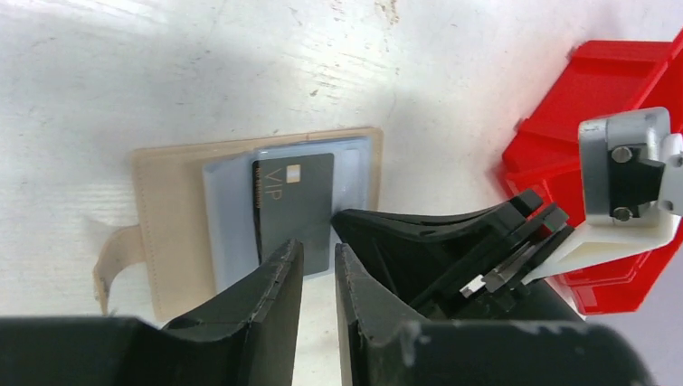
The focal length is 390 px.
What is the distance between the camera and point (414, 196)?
12.7 inches.
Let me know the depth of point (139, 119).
7.5 inches.
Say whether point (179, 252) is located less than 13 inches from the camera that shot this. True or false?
True.
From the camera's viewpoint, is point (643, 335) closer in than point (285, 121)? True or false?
False.
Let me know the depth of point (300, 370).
12.4 inches.
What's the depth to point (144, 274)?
8.5 inches.
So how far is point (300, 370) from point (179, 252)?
6.1 inches.
